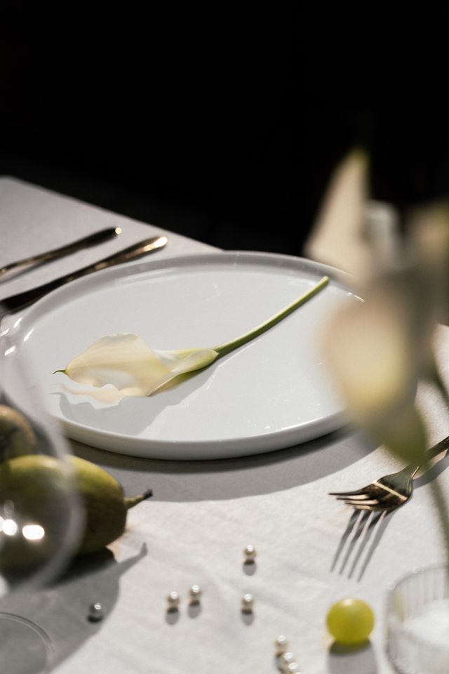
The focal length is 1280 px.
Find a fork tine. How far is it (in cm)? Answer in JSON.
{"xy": [348, 493], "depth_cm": 66.8}
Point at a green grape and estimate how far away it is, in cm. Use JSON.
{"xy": [350, 621], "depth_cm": 56.6}
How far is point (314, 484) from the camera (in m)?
0.68
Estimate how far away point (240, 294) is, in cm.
90.3
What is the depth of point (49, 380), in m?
0.77
